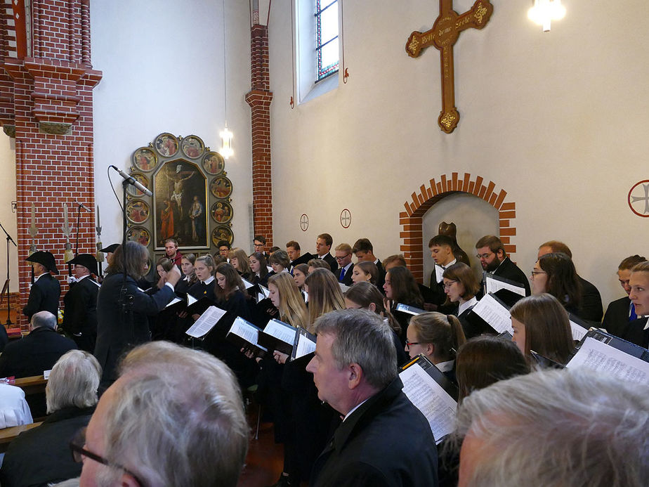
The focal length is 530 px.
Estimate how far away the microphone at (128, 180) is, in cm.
443.2
